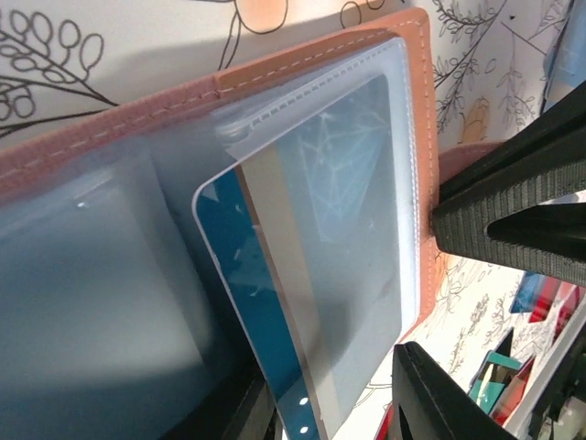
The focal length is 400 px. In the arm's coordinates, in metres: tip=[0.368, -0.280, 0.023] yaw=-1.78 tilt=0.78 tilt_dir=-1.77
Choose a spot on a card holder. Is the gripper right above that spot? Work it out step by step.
Card holder: pixel (72, 237)
Spot straight below the gripper: (331, 355)
Gap right in the image ≈ -0.044 m
Gap up in the image ≈ 0.047 m
Image right, in the arm's axes = (cos(yaw), sin(yaw)) = (cos(-1.78), sin(-1.78)) = (-0.208, -0.978)
Image up, in the arm's axes = (-sin(yaw), cos(yaw)) = (0.978, -0.208)
Move = gap right * image right + gap up * image up = -0.044 * (-0.208, -0.978) + 0.047 * (0.978, -0.208) = (0.055, 0.033) m
Target = tip + move = (0.368, -0.280) + (0.055, 0.033) = (0.423, -0.247) m
Length of the move = sqrt(0.055^2 + 0.033^2) = 0.064 m
Lined up (within 0.02 m)? 0.064 >= 0.02, so no
